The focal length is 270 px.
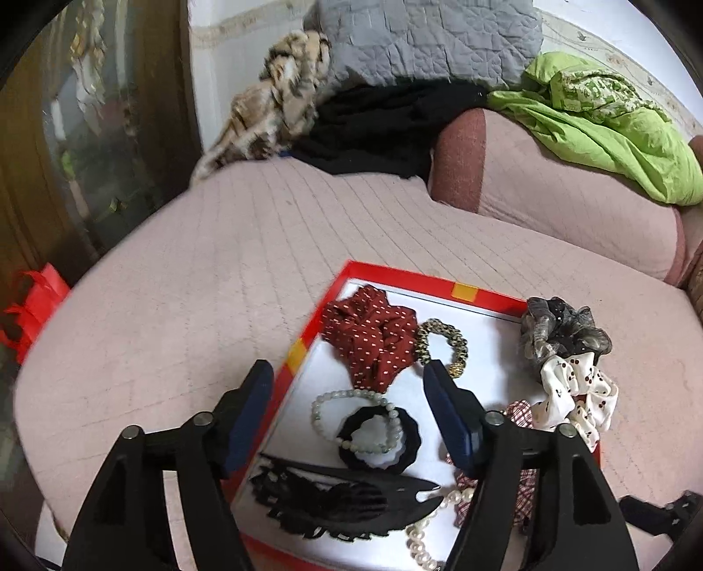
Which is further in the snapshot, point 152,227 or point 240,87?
point 240,87

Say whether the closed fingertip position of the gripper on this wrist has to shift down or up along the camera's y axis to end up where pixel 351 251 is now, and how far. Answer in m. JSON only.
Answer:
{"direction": "up", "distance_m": 0.091}

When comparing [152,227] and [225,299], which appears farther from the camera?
[152,227]

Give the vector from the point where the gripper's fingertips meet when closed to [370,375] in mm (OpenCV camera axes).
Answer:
(15, 26, 66)

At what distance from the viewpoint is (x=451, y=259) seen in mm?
348

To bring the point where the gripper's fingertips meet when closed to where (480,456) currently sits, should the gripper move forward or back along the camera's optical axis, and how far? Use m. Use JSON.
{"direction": "back", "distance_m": 0.070}

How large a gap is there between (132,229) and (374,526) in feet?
3.274

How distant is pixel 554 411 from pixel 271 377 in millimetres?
186

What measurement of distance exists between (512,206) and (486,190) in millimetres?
64

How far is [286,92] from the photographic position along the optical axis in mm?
492

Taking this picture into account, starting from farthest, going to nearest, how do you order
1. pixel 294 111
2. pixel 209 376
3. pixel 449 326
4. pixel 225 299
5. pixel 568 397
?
pixel 294 111 → pixel 225 299 → pixel 449 326 → pixel 209 376 → pixel 568 397

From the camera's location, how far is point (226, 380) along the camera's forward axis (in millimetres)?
208

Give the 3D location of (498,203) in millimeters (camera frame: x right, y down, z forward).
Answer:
(300, -184, 466)

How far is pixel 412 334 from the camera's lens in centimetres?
21.8

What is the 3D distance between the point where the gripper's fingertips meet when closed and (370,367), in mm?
71

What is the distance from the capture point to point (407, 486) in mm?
130

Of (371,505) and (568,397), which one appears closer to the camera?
(371,505)

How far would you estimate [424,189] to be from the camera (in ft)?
1.763

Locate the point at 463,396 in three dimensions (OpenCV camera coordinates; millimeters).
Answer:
(40, 36, 84)

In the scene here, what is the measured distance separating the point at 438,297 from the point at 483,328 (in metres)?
0.059

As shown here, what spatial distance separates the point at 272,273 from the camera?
0.315 metres

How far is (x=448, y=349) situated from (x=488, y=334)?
5.2 centimetres

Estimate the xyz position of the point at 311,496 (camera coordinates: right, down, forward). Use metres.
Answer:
(-0.020, 0.108, 0.114)

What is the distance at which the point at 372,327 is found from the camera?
21.4 cm

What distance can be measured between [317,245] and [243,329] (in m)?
0.160

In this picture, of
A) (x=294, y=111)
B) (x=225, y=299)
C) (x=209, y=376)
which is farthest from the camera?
(x=294, y=111)

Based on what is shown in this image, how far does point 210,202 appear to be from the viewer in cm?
47.0
